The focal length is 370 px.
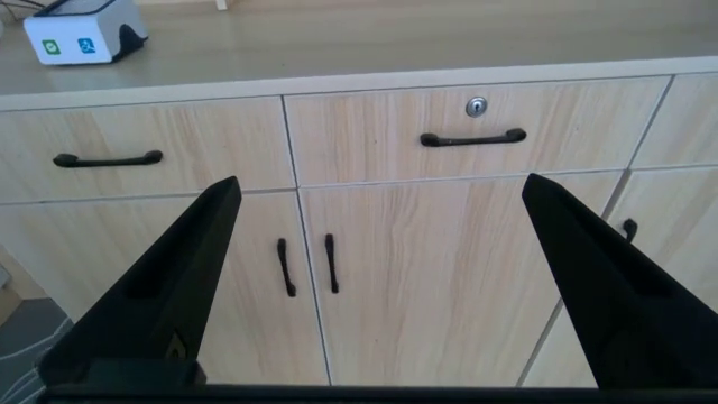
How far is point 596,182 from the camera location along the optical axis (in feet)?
1.87

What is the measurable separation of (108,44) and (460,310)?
0.74 meters

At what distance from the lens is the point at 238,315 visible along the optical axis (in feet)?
2.34

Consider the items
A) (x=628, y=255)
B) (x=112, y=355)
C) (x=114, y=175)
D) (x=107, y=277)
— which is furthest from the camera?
(x=107, y=277)

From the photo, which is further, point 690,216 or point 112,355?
point 690,216

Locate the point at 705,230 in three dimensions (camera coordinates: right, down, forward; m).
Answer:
(0.649, 0.047, 0.667)

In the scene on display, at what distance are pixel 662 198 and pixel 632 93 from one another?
0.812 ft

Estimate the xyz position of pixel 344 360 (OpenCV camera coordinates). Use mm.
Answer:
(-26, 370, 860)

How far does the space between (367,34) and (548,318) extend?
703 millimetres

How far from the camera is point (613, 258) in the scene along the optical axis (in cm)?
9.0

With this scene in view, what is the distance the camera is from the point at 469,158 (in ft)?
1.67

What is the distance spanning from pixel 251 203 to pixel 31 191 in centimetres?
29.0

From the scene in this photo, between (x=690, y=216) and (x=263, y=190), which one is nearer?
(x=263, y=190)

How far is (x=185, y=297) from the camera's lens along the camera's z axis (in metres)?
0.08

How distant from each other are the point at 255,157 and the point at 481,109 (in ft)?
0.97

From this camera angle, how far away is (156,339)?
0.07 meters

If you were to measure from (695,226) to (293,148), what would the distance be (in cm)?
73.4

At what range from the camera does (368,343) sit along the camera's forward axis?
814 millimetres

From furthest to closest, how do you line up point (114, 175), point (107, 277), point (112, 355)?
point (107, 277) > point (114, 175) > point (112, 355)

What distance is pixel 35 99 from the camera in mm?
403

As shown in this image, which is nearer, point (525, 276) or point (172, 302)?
point (172, 302)

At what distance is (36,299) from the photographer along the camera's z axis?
132.7 centimetres

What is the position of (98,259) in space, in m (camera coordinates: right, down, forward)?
(-0.413, 0.088, 0.581)
